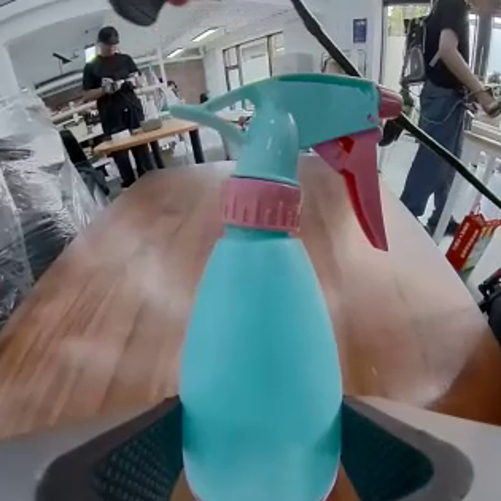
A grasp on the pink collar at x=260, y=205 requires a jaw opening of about 15 millimeters.
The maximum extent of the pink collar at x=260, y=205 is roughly 26 millimeters.
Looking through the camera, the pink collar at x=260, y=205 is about 72 millimeters away.
